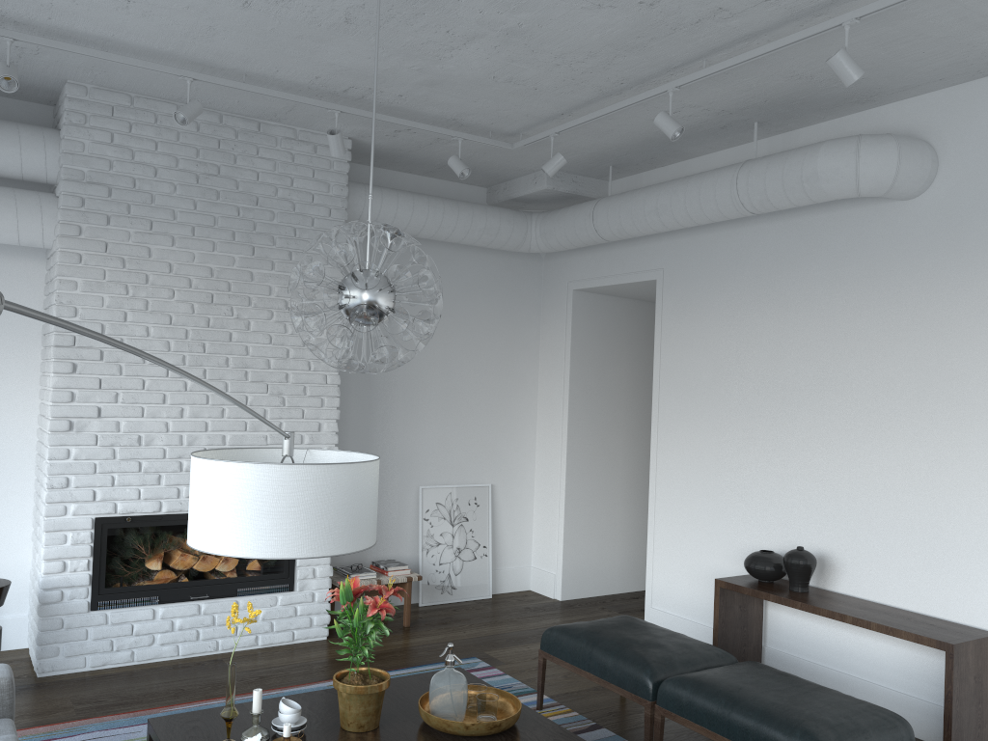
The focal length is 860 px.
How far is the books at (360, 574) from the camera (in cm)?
579.5
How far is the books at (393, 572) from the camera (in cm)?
596.3
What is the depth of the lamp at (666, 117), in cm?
420.9
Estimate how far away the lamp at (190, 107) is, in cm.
431.1
